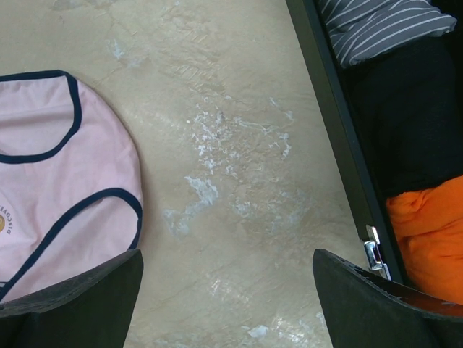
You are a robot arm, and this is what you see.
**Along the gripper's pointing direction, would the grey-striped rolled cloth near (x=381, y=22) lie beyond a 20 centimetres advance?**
No.

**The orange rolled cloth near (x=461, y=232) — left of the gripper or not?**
No.

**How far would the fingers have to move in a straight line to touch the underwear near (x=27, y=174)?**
26.1 centimetres from the fingertips.

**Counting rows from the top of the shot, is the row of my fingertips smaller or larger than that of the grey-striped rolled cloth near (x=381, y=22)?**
The row number is larger for the fingertips.

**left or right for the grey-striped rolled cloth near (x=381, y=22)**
The grey-striped rolled cloth near (x=381, y=22)? right.

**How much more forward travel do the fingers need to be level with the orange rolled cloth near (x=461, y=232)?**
Around 2.7 centimetres forward.

